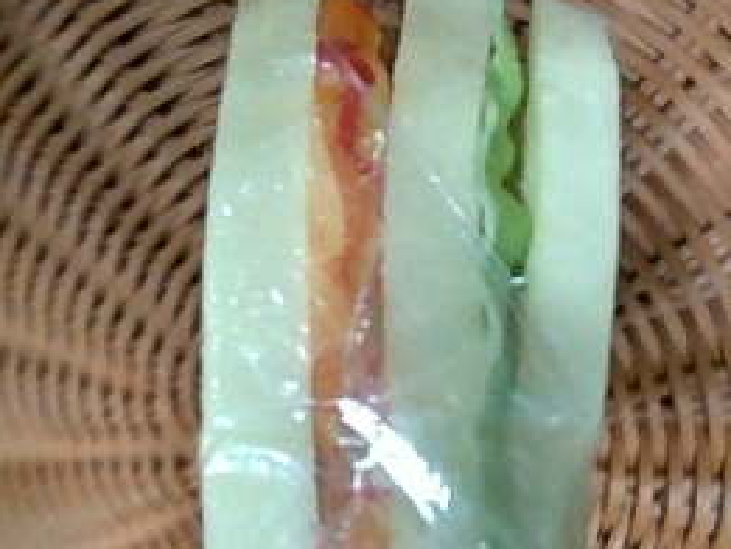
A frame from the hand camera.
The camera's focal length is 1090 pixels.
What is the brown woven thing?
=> A wicker basket
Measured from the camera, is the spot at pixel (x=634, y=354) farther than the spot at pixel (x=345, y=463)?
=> yes
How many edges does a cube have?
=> A cube has 12 edges.
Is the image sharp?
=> No, it looks soft and a bit blurry, with bright glare on the plastic.
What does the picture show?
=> A sandwich in clear plastic wrap, with an orange-red filling and something green between the slices, lies in a brown woven basket.
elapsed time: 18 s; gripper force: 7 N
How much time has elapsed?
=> 18 seconds have elapsed.
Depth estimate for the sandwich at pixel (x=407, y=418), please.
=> 5.0 inches
